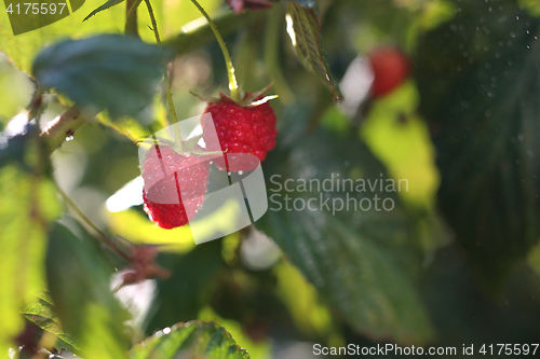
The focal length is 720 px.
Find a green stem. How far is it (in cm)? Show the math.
Pixel: (93, 225)
Edge pixels: (56, 187), (127, 261)
Size in the image = √((127 - 56)² + (261 - 187)²) = 103 px
Actual size ≈ 2.5 cm
Depth = focal length × actual size / size in the image = 720 × 2.5 / 103 = 17.5 cm
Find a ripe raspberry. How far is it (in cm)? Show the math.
Pixel: (173, 185)
Edge pixels: (170, 147), (173, 228)
Size in the image = √((173 - 170)² + (228 - 147)²) = 81 px
Actual size ≈ 1.8 cm
Depth = focal length × actual size / size in the image = 720 × 1.8 / 81 = 16.0 cm
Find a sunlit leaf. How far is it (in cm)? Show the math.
Pixel: (190, 343)
Edge pixels: (131, 350), (246, 351)
Size in the image = √((246 - 131)² + (351 - 350)²) = 115 px
Actual size ≈ 2.7 cm
Depth = focal length × actual size / size in the image = 720 × 2.7 / 115 = 16.9 cm
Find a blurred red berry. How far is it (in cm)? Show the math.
Pixel: (388, 70)
Edge pixels: (378, 96), (395, 49)
Size in the image = √((395 - 378)² + (96 - 49)²) = 50 px
Actual size ≈ 2.0 cm
Depth = focal length × actual size / size in the image = 720 × 2.0 / 50 = 28.8 cm
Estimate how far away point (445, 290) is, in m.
0.297
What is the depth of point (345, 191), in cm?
23.6
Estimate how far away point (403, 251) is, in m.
0.227
